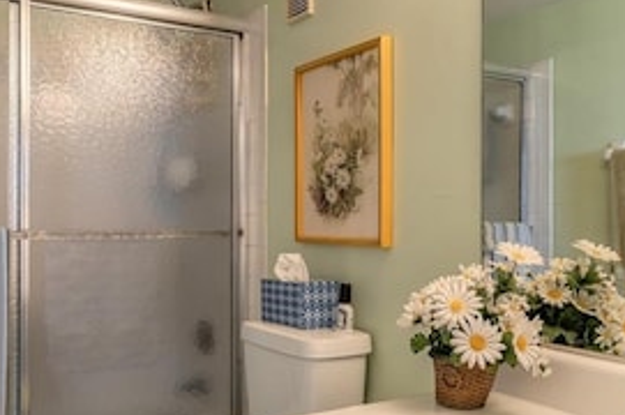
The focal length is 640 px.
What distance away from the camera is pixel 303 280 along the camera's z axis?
1.91 meters

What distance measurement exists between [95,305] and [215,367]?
19.1 inches

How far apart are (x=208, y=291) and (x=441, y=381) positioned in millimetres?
1147

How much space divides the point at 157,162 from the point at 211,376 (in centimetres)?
77

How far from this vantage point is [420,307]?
1.24m

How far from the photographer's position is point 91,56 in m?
2.01

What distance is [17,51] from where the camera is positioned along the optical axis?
6.22 ft

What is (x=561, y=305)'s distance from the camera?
48.9 inches

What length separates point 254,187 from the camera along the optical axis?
2274mm

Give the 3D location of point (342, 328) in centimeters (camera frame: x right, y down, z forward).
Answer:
(8, 34, 175)

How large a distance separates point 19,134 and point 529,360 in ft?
5.07

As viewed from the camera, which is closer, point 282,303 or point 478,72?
point 478,72

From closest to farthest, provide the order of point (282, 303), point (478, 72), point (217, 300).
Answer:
point (478, 72) < point (282, 303) < point (217, 300)

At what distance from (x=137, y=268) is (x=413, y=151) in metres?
1.02

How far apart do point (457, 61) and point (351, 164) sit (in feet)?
1.45

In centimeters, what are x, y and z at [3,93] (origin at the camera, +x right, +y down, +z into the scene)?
(-92, -34, 188)

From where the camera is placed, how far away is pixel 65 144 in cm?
196

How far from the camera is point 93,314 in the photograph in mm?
1998

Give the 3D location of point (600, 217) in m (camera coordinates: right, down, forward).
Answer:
(0.55, 0.02, 1.22)

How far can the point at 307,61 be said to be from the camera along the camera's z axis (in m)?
1.98

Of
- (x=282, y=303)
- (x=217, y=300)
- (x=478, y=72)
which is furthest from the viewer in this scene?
(x=217, y=300)

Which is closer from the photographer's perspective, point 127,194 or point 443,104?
point 443,104

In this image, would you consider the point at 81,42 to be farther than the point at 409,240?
Yes
